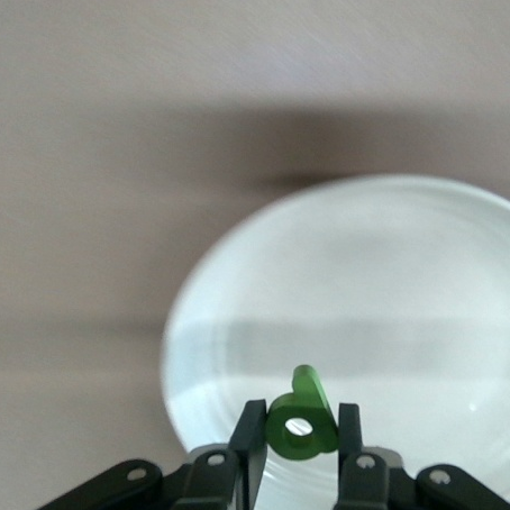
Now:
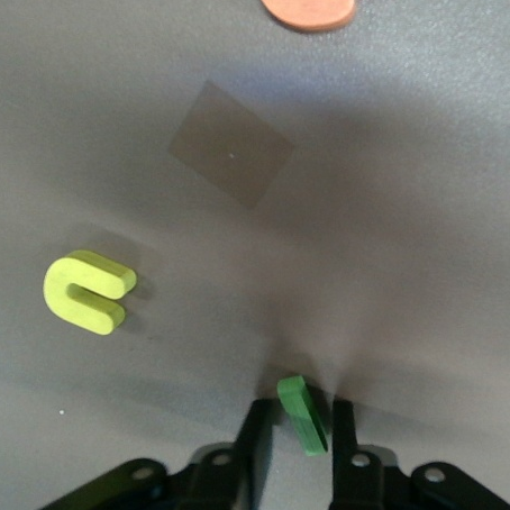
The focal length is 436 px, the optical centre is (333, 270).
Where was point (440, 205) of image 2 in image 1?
out of view
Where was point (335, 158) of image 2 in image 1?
out of view
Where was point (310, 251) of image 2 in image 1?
out of view
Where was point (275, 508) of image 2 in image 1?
out of view
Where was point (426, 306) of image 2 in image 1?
out of view
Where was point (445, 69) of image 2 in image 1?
out of view
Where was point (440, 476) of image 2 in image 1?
on the gripper
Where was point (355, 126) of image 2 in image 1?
out of view
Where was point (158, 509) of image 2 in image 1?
on the gripper
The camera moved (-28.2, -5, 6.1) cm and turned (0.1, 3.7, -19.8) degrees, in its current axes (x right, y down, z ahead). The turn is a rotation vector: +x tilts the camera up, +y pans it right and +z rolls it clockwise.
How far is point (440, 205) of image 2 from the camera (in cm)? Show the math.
Same point in image 1: out of view, so can't triangulate
Estimated depth ~ 12.8 cm
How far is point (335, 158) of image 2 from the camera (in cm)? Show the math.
Same point in image 1: out of view, so can't triangulate
Estimated depth ~ 12.5 cm
